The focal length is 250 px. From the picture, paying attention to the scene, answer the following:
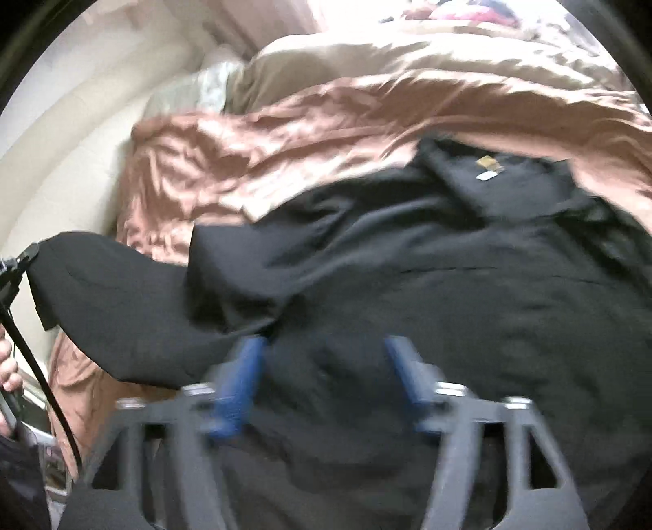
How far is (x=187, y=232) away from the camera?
16.64 inches

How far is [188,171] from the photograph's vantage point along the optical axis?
1.559 ft

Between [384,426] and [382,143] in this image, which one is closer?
[384,426]

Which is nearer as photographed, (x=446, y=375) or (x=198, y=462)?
(x=198, y=462)

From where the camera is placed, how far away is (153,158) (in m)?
0.497

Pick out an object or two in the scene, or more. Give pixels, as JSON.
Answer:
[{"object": "black cable", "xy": [37, 367]}, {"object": "small yellow label", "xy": [487, 165]}]

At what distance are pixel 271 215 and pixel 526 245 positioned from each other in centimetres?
32.9

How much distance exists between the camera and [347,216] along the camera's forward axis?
31.4 centimetres

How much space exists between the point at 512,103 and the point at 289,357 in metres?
0.486

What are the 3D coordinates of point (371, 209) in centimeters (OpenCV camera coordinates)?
(6.0, -7.8, 30.8)

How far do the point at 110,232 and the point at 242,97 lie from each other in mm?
590

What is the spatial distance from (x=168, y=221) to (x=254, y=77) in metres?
0.510

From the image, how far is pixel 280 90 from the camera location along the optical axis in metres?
0.562

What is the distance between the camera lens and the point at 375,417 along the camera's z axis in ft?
0.512

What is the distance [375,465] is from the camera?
134mm

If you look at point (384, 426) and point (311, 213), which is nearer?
point (384, 426)

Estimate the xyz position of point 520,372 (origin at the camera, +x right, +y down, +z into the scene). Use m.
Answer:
(0.141, 0.071, 0.132)

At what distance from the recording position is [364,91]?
0.404 metres
